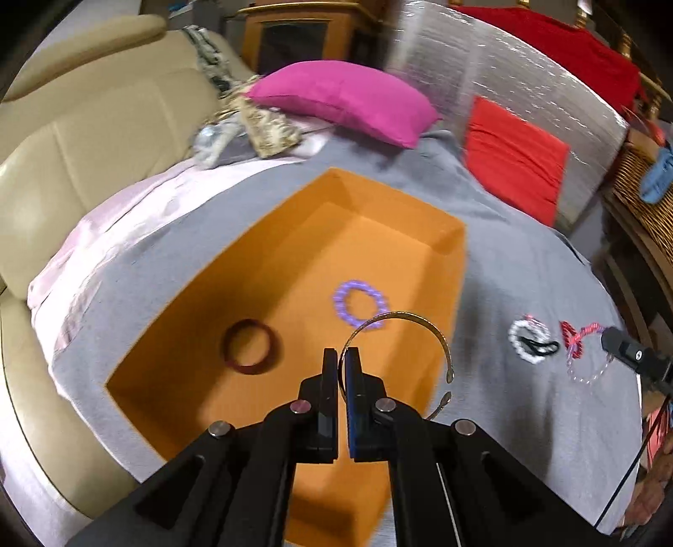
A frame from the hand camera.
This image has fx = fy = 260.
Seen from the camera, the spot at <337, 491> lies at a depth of 153 mm.
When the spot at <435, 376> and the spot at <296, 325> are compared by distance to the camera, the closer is the spot at <435, 376>.
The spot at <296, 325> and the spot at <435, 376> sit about 130 mm from each other.
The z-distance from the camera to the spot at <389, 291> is 280 mm.
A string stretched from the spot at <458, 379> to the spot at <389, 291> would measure 121 mm.
